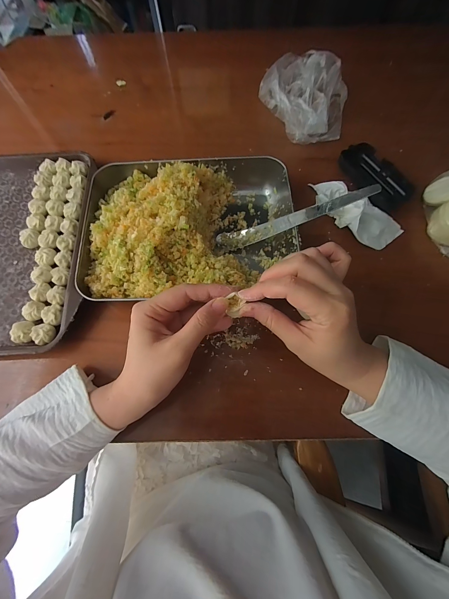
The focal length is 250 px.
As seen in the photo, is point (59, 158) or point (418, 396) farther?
point (59, 158)

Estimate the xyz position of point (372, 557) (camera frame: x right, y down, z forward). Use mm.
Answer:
(150, 262, 256)

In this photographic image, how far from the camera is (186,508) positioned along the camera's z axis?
1.047 feet

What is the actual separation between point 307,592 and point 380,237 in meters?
0.370

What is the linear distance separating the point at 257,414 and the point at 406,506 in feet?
1.744

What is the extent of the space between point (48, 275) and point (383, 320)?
42.4 centimetres

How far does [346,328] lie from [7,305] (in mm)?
389

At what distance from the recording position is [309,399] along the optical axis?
0.277m

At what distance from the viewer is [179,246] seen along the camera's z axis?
0.289 metres

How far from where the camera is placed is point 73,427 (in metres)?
0.212

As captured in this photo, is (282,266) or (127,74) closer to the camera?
(282,266)

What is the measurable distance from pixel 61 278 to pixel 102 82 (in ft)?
1.340

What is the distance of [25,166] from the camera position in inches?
15.31

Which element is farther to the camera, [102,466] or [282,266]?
[102,466]

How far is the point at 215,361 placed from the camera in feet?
0.958

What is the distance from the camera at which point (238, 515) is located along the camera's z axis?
0.286 meters

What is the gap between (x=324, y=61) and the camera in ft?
1.255

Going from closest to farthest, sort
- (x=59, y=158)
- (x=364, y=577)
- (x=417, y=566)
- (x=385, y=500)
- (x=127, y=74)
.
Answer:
(x=364, y=577), (x=417, y=566), (x=59, y=158), (x=127, y=74), (x=385, y=500)

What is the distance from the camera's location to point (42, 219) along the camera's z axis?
0.343 m

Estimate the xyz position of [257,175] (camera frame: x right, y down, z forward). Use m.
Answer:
(0.046, -0.173, 0.350)

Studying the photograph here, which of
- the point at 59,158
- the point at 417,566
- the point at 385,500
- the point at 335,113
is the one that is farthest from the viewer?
the point at 385,500

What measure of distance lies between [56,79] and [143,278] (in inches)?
19.63

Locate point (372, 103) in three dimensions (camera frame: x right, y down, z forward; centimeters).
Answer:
(25.7, -34.0, 43.7)
